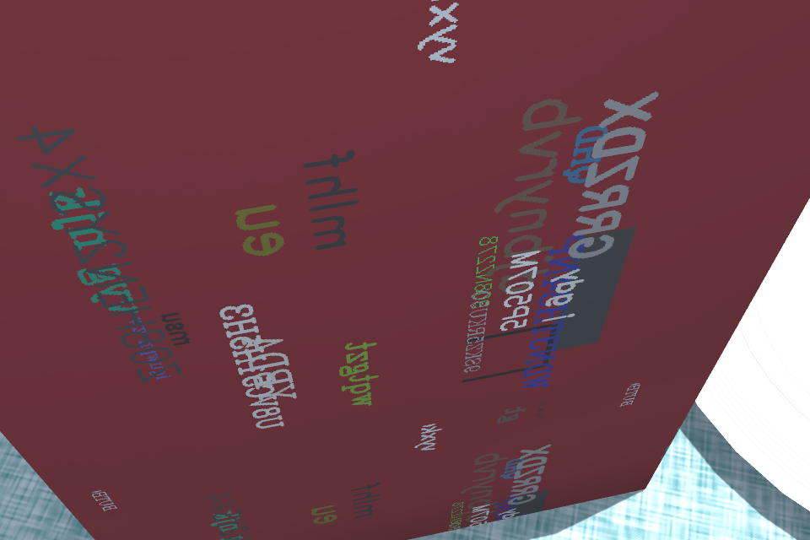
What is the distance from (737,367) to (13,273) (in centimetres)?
23.0

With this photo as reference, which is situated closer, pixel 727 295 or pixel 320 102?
pixel 320 102

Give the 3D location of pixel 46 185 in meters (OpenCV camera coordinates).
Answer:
(-0.048, -0.011, 0.123)

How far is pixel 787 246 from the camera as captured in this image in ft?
1.08

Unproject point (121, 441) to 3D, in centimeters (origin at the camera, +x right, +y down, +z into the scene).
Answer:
(-5.7, 3.5, 18.6)

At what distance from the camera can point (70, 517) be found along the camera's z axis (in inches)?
11.01

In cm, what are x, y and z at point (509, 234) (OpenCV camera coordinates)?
(1.8, -0.6, 15.5)

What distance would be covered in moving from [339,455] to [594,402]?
0.06 meters

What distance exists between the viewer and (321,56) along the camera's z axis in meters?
0.12

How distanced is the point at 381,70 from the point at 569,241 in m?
0.06

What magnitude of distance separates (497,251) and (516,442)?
87 mm

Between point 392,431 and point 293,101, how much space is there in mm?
108

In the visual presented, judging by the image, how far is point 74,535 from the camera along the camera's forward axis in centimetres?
27.7

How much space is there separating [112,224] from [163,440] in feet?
0.23

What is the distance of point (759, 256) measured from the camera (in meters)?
0.18

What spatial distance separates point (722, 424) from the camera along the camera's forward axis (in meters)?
0.28

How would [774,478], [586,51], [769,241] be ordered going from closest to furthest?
[586,51] < [769,241] < [774,478]

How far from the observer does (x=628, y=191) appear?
0.500 feet

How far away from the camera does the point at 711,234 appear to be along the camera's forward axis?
16.9 cm

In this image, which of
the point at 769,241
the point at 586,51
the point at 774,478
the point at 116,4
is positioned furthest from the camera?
the point at 774,478

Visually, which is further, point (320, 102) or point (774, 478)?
point (774, 478)

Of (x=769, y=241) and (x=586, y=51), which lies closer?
(x=586, y=51)

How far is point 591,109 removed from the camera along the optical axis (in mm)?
134
